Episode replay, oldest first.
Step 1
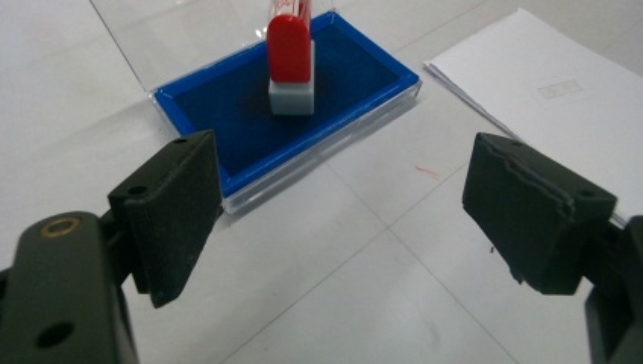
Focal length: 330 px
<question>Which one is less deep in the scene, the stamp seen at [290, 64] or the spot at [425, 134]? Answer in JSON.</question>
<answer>{"value": "stamp seen at [290, 64]"}</answer>
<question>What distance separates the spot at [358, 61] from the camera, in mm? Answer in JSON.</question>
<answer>{"value_mm": 205}</answer>
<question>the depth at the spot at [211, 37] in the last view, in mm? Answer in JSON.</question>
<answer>{"value_mm": 236}</answer>
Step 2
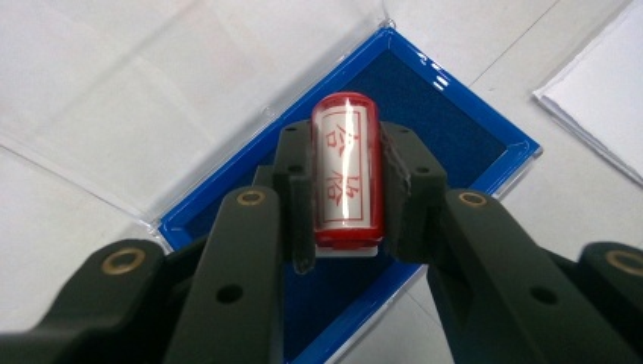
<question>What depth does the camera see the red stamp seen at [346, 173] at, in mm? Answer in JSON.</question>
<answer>{"value_mm": 100}</answer>
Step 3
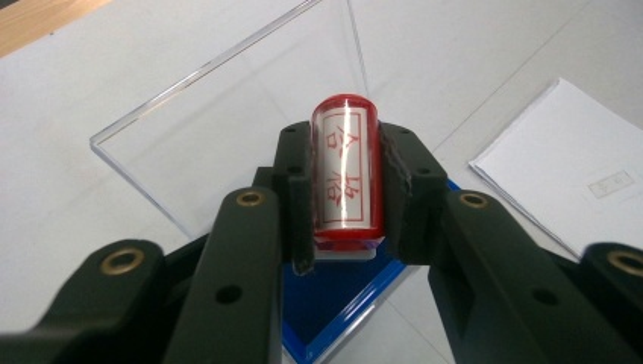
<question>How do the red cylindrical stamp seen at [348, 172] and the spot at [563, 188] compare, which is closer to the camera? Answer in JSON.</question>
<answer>{"value": "red cylindrical stamp seen at [348, 172]"}</answer>
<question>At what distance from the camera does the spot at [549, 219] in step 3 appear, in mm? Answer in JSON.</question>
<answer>{"value_mm": 200}</answer>
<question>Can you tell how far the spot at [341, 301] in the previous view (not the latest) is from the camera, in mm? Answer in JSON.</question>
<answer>{"value_mm": 120}</answer>
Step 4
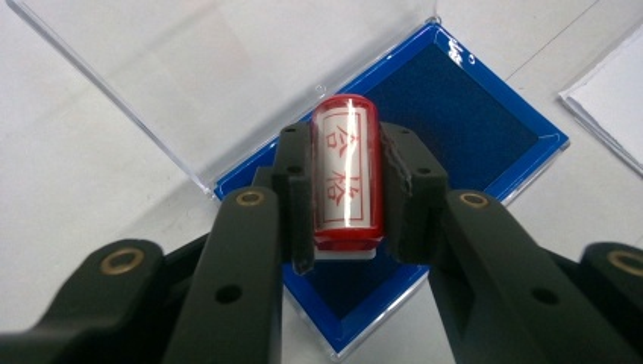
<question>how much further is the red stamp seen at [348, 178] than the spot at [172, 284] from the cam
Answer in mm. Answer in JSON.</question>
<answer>{"value_mm": 29}</answer>
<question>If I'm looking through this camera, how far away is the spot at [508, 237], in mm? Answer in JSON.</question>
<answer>{"value_mm": 66}</answer>
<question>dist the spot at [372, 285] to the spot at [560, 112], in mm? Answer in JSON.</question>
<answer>{"value_mm": 129}</answer>
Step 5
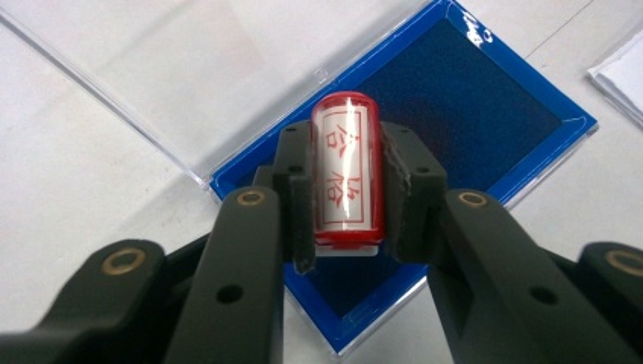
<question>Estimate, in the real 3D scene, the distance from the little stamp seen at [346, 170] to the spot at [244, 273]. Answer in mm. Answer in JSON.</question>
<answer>{"value_mm": 51}</answer>
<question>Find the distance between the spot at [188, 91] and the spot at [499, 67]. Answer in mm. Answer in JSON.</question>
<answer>{"value_mm": 142}</answer>
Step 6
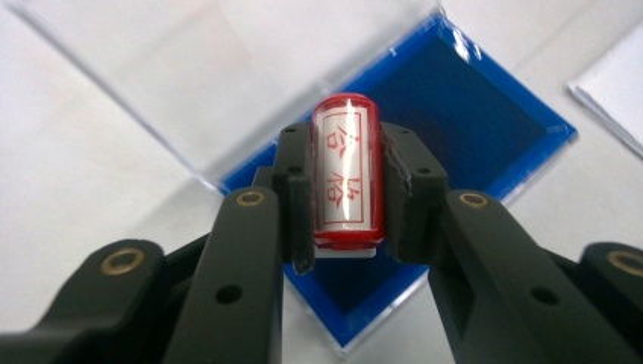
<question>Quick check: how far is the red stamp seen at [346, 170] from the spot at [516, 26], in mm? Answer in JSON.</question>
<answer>{"value_mm": 143}</answer>
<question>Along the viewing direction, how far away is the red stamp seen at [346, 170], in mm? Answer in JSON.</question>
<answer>{"value_mm": 100}</answer>
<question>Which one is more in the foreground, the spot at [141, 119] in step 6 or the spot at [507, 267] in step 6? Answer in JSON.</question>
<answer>{"value": "spot at [507, 267] in step 6"}</answer>
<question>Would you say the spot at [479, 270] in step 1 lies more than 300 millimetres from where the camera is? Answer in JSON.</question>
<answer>{"value": false}</answer>
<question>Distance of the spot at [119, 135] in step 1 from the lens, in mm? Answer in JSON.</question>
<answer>{"value_mm": 188}</answer>
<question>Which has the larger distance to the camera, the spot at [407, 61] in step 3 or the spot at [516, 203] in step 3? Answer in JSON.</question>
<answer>{"value": "spot at [407, 61] in step 3"}</answer>
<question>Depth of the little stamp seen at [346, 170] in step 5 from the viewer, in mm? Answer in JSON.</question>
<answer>{"value_mm": 100}</answer>
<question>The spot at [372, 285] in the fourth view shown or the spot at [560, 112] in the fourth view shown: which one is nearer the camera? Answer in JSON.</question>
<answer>{"value": "spot at [372, 285] in the fourth view shown"}</answer>
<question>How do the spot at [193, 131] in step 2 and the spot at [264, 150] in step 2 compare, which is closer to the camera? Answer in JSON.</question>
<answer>{"value": "spot at [264, 150] in step 2"}</answer>
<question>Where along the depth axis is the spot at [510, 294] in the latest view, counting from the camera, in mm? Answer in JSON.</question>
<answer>{"value_mm": 53}</answer>
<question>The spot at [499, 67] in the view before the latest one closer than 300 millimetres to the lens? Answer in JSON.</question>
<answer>{"value": true}</answer>
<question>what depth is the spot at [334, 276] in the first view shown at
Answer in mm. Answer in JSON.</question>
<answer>{"value_mm": 151}</answer>
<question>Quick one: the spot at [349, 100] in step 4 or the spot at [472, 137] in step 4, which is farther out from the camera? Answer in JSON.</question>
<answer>{"value": "spot at [472, 137] in step 4"}</answer>
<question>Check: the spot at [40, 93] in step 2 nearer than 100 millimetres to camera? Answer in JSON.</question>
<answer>{"value": false}</answer>
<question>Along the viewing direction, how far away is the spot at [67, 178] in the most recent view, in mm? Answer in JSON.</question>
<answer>{"value_mm": 160}</answer>
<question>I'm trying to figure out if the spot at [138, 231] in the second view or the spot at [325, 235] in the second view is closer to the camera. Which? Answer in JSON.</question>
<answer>{"value": "spot at [325, 235] in the second view"}</answer>
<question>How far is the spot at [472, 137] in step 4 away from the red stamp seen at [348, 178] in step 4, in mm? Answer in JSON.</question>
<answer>{"value_mm": 76}</answer>
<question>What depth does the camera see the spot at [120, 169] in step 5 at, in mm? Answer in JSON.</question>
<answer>{"value_mm": 154}</answer>
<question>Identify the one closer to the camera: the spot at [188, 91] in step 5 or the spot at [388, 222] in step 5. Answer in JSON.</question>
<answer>{"value": "spot at [388, 222] in step 5"}</answer>
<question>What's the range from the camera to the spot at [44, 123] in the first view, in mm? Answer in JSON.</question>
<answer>{"value_mm": 191}</answer>
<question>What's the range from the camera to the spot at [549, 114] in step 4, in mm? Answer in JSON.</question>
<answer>{"value_mm": 162}</answer>
